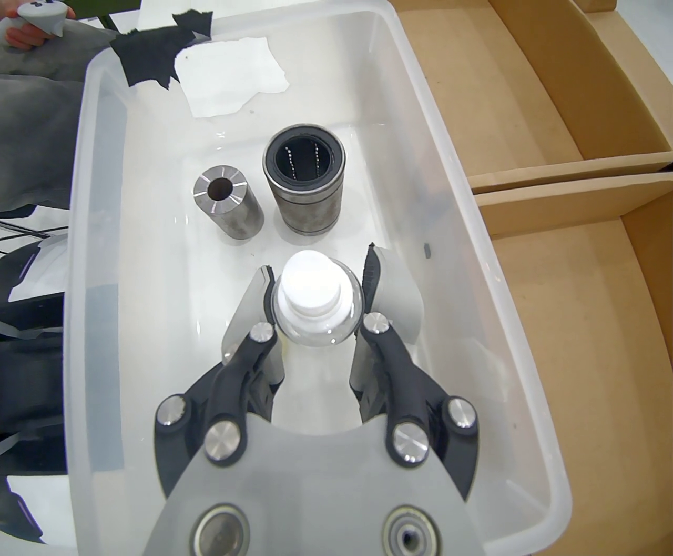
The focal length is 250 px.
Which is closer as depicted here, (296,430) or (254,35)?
(254,35)

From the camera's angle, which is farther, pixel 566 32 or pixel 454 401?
pixel 566 32

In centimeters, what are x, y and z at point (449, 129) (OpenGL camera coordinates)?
(11.7, 13.4, -24.0)

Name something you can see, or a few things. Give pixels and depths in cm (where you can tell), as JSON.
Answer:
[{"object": "black-lined steel bearing sleeve", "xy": [306, 185], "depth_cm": 14.9}, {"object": "white cap", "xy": [310, 294], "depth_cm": 9.0}, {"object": "clear plastic bin", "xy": [456, 210]}, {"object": "smaller steel bushing", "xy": [226, 208], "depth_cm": 16.9}]

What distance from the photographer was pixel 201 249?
216 millimetres

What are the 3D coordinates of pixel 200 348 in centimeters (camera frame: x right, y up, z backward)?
(-10.3, -6.5, -19.6)

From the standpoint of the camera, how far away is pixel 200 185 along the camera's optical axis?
174mm

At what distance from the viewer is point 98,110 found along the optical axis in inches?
5.41

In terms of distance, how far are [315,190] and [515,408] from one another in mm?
146

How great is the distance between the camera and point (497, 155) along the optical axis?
0.232 metres

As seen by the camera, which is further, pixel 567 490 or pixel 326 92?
pixel 326 92

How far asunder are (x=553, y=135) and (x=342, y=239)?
242 mm

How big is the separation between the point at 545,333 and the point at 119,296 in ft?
0.980

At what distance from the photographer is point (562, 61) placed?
0.225 metres

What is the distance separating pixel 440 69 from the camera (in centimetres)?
25.8

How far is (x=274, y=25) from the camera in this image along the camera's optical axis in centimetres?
15.2

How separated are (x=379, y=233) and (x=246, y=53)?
6.41 inches

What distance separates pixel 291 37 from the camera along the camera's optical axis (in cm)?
16.2
